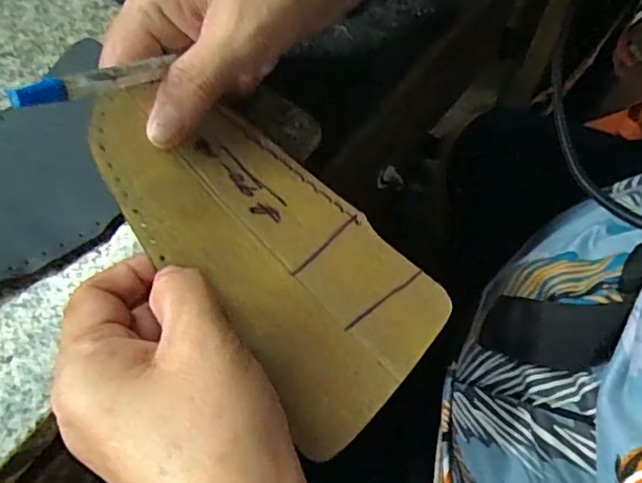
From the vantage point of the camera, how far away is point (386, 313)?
253 mm

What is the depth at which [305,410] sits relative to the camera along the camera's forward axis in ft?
0.757

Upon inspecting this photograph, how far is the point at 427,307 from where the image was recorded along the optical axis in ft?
0.846

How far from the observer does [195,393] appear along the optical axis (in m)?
0.176

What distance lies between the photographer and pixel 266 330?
23.8 cm

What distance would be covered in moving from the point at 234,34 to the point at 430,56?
0.135 meters

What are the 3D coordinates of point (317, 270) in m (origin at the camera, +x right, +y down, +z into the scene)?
(-0.002, 0.012, 0.249)

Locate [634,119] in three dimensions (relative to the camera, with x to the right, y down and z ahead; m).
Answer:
(0.426, -0.166, 0.796)

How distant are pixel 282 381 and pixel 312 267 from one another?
49 millimetres

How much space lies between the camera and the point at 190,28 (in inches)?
9.24

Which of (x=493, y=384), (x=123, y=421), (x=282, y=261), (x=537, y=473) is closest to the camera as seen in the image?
(x=123, y=421)

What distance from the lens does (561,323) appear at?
0.272 meters

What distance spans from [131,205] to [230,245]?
1.65 inches

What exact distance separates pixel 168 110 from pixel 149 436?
124mm

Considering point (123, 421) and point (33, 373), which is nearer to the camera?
point (123, 421)

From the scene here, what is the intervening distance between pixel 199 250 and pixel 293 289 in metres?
0.042

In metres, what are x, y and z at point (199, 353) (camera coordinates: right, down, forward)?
(-0.038, 0.035, 0.184)

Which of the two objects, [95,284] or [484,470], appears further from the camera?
[484,470]

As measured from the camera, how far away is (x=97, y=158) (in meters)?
0.229

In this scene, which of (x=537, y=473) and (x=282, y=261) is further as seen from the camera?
(x=537, y=473)

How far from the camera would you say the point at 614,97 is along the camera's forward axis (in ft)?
2.853

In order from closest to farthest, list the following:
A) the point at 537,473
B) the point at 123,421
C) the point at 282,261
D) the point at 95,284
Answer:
1. the point at 123,421
2. the point at 95,284
3. the point at 282,261
4. the point at 537,473

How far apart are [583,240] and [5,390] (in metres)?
0.286
